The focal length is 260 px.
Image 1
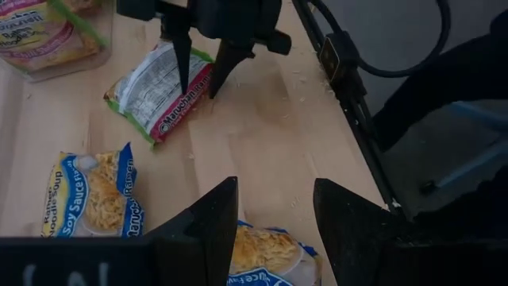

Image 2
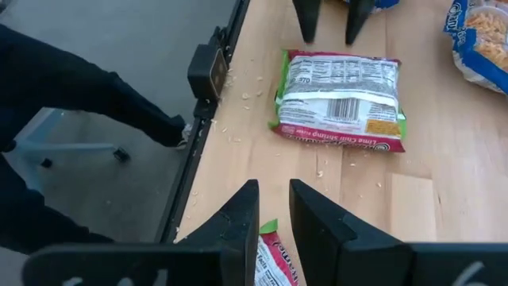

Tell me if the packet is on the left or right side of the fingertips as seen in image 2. Right
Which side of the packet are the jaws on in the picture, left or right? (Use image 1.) Right
